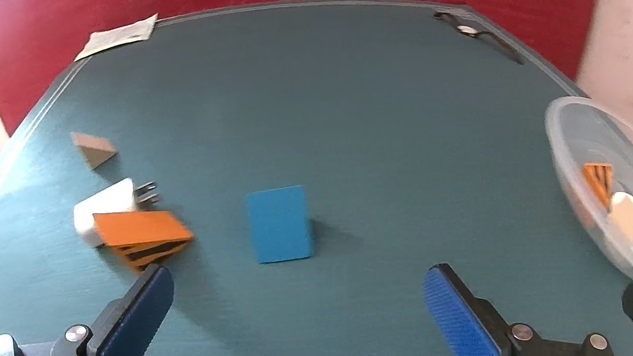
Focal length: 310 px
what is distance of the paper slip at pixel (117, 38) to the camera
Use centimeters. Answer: That's 41.4 centimeters.
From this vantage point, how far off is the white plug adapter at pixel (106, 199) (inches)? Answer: Roughly 6.4 inches.
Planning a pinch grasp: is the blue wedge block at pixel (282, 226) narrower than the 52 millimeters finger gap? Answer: yes
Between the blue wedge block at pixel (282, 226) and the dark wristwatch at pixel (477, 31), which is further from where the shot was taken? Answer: The dark wristwatch is further away.
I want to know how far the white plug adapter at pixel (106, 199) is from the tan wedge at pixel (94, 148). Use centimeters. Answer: 7.2 centimeters
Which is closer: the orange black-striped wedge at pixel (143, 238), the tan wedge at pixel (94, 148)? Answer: Pretty sure it's the orange black-striped wedge.
